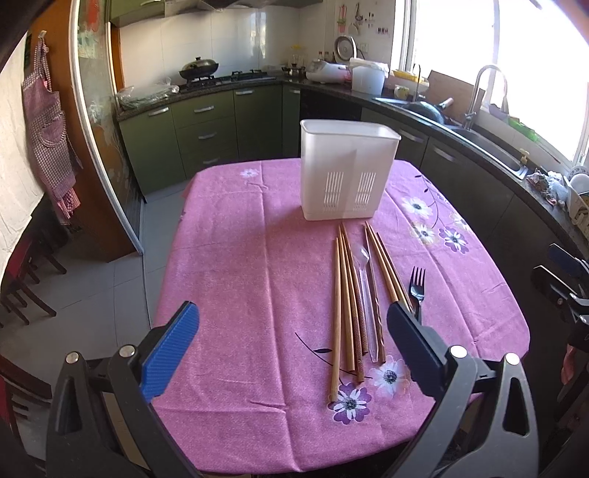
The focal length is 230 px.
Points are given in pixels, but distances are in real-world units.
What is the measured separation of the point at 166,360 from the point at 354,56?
177.8 centimetres

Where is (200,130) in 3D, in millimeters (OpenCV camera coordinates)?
(-686, -829, 1455)

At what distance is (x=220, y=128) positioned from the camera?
151.8 centimetres

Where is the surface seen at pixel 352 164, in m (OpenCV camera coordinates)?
(0.087, -0.110, 0.305)

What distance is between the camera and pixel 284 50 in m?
1.658

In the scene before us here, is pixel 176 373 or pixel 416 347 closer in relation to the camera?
pixel 416 347

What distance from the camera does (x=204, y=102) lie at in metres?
1.310

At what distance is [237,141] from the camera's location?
65.72 inches

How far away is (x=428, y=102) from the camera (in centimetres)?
97.4

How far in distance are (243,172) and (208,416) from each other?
1.557 ft

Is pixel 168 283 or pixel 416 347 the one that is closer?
pixel 416 347

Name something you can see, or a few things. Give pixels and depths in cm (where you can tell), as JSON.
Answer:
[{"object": "white slotted utensil holder", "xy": [348, 171], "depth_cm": 31.4}, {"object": "clear plastic spoon", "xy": [364, 294]}, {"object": "black fork", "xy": [417, 289], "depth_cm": 28.7}, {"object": "table", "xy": [239, 257], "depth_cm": 32.6}]

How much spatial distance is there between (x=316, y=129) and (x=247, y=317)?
11.12 inches

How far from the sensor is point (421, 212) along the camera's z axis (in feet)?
1.359

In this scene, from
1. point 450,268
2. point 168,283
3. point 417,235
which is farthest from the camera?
point 417,235

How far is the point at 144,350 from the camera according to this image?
6.8 centimetres

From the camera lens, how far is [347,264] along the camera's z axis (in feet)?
1.037

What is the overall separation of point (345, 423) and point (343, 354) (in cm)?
8.3
